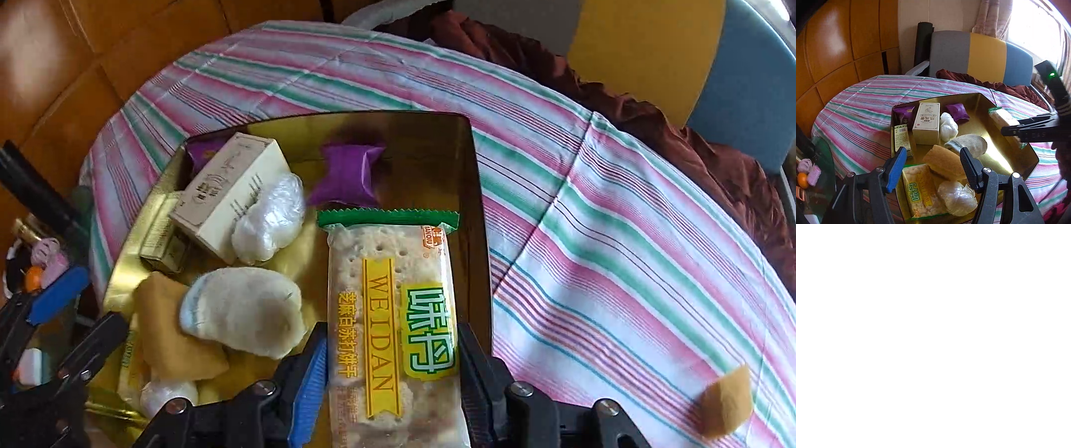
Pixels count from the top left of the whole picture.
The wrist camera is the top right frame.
Between the chair at (985, 55) and the dark red cloth at (993, 84), the one lying at greater depth is the chair.
In camera coordinates, the green tube box at (901, 139) has a depth of 8.1 in.
Looking through the camera, the spot at (940, 58) is about 35.2 in away.
The spot at (1020, 97) has a depth from the camera of 17.2 in.
Looking through the camera, the spot at (902, 53) is about 46.0 in away.
